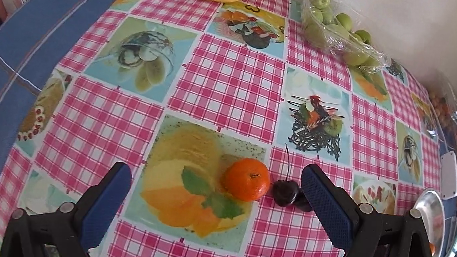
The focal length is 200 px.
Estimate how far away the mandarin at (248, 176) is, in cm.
17.4
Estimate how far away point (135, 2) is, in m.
0.292
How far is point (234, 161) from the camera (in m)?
0.200
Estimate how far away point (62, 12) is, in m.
0.267
